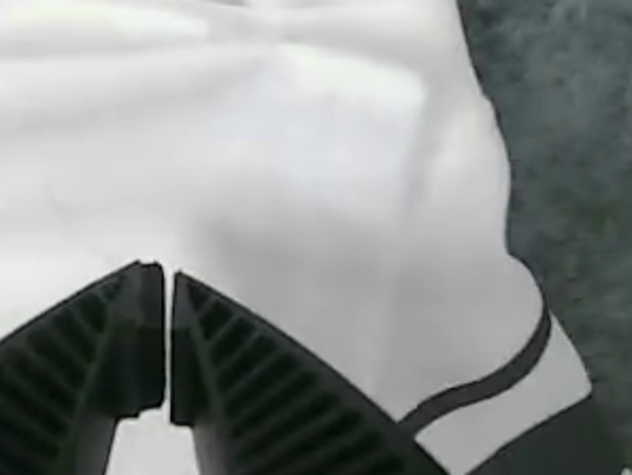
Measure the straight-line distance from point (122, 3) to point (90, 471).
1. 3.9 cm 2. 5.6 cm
2.
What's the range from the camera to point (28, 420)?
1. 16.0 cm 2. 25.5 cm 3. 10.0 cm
3.
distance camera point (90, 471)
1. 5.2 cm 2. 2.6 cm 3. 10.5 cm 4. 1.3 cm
3.
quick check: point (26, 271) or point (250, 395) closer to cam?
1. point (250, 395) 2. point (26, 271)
1.
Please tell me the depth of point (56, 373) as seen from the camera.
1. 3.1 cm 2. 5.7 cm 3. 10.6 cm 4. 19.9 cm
3.
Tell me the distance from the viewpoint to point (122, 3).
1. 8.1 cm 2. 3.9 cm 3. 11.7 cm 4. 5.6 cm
3.
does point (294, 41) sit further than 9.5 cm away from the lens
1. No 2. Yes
2.
